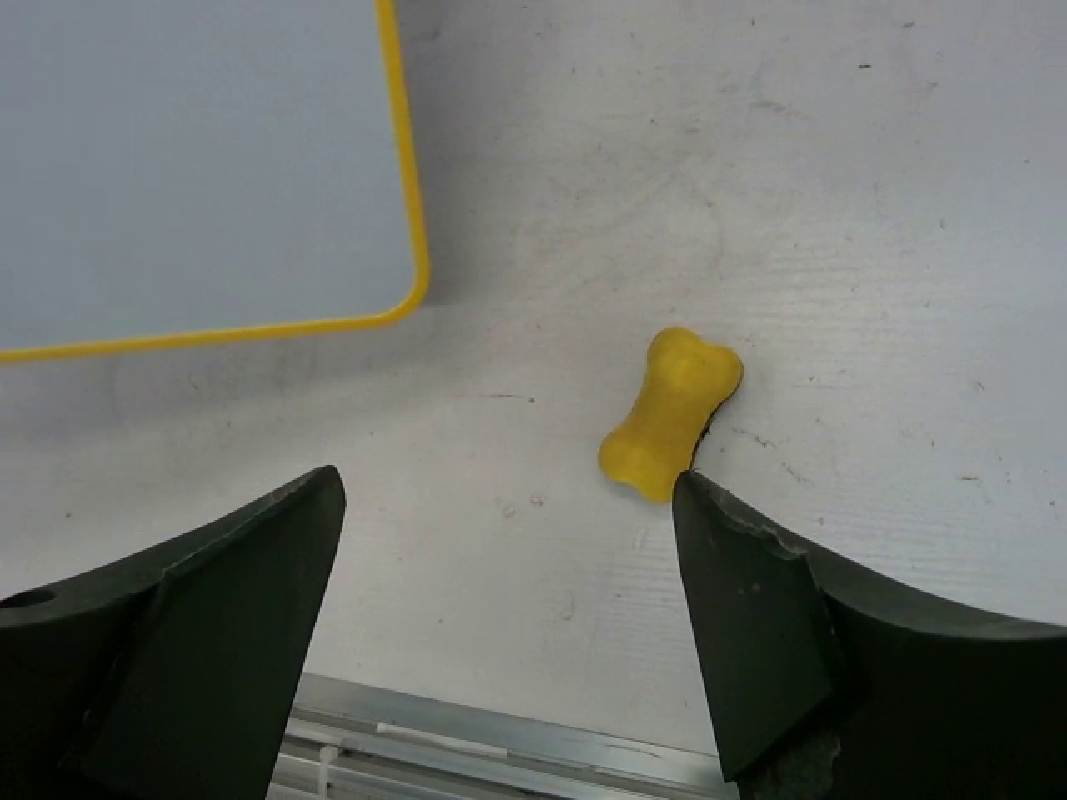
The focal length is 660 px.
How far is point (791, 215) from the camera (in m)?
0.280
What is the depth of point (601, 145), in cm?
30.8
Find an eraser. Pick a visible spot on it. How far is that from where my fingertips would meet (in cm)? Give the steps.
Where the fingertips would meet: at (506, 482), depth ≈ 14.9 cm
Eraser: at (669, 412), depth ≈ 27.5 cm
Ahead = object depth - fingertip depth = 27.5 - 14.9 = 12.6 cm
Right of the fingertips ≈ 6.3 cm
Down from the fingertips ≈ -1.6 cm
Straight-line distance = sqrt(ahead^2 + right^2 + down^2) = sqrt(12.6^2 + 6.3^2 + (-1.6)^2) = 14.2 cm
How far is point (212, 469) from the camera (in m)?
0.380
